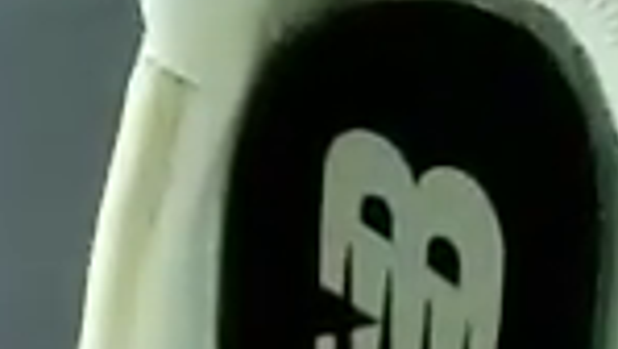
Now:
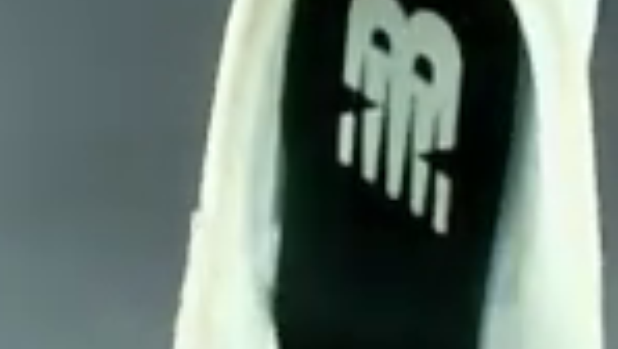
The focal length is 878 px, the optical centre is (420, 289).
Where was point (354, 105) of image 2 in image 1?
[336, 321]
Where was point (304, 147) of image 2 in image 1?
out of view
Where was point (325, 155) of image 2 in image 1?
out of view
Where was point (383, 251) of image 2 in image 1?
out of view
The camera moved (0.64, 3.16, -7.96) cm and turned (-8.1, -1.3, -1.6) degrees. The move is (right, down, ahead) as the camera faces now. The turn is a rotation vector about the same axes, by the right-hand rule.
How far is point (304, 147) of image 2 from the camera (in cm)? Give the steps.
Same point in image 1: out of view, so can't triangulate
Depth ≈ 21.6 cm
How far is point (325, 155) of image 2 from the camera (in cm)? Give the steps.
Same point in image 1: out of view, so can't triangulate
Depth ≈ 21.7 cm
